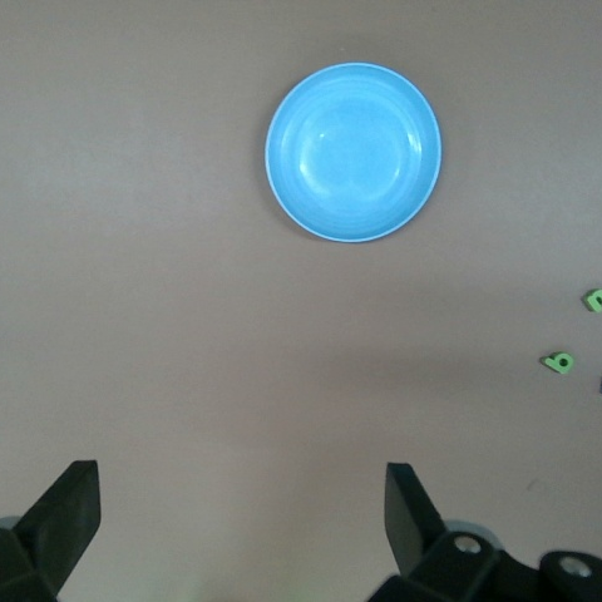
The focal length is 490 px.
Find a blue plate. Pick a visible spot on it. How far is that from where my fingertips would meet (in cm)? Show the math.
Where the fingertips would meet: at (241, 490), depth ≈ 16.4 cm
Blue plate: at (353, 144), depth ≈ 57.3 cm
Ahead = object depth - fingertip depth = 57.3 - 16.4 = 40.9 cm
Right of the fingertips ≈ 10.6 cm
Down from the fingertips ≈ -25.3 cm
Straight-line distance = √(ahead² + right² + down²) = √(40.9² + 10.6² + (-25.3)²) = 49.2 cm
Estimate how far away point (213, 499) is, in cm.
65.6
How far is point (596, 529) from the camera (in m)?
0.642
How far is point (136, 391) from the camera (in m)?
0.635
